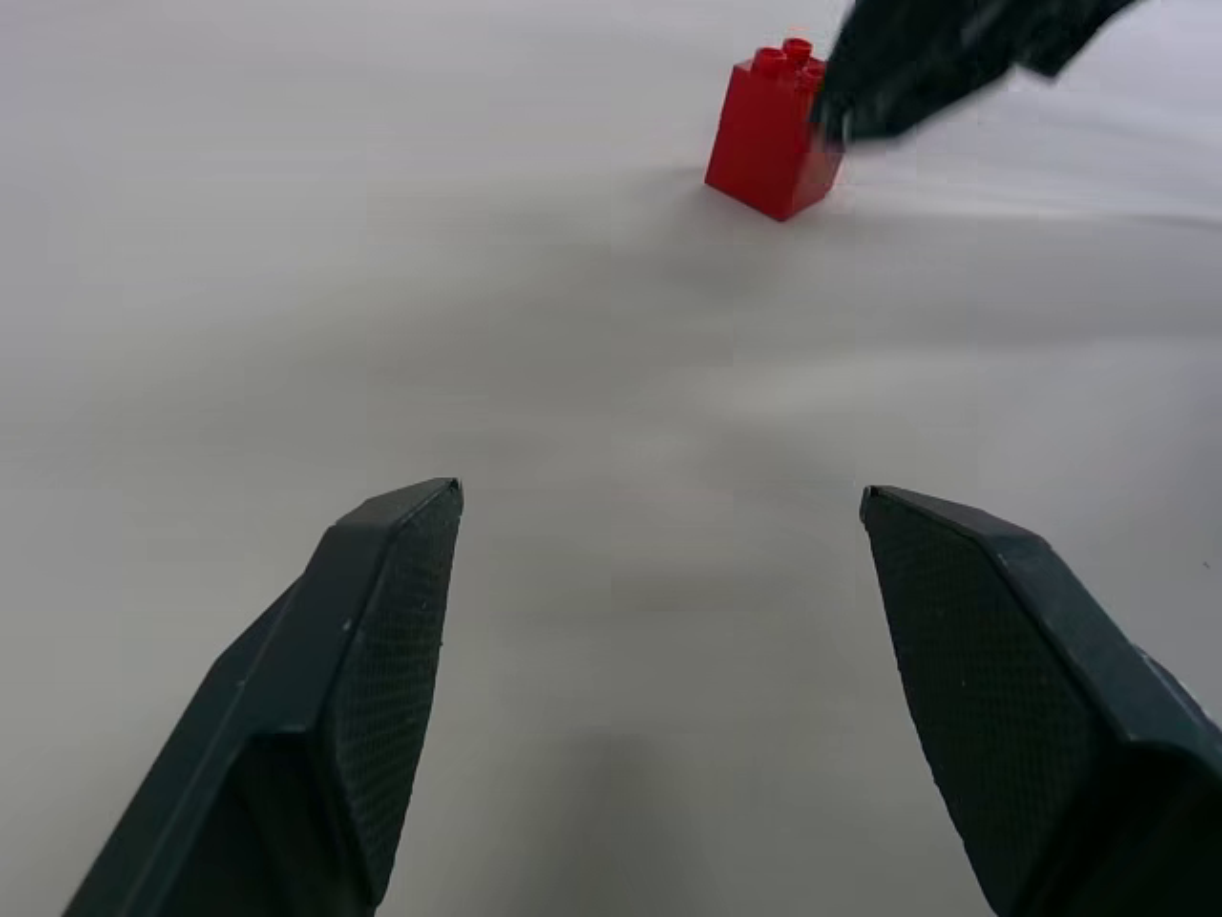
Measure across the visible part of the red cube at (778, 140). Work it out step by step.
Actual span ≈ 5.3 cm
Opposite edges: (761, 213), (804, 40)
Span in pixels = √((804 - 761)² + (213 - 40)²) = 178 px
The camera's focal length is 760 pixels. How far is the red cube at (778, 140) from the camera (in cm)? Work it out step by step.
Depth = focal length × actual span / span in pixels = 760 × 5.3 / 178 = 22.6 cm
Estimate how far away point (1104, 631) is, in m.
0.06
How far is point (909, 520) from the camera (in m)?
0.09
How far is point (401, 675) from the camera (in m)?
0.07
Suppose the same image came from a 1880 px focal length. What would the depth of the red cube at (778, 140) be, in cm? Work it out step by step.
Depth = focal length × actual span / span in pixels = 1880 × 5.3 / 178 = 56.0 cm
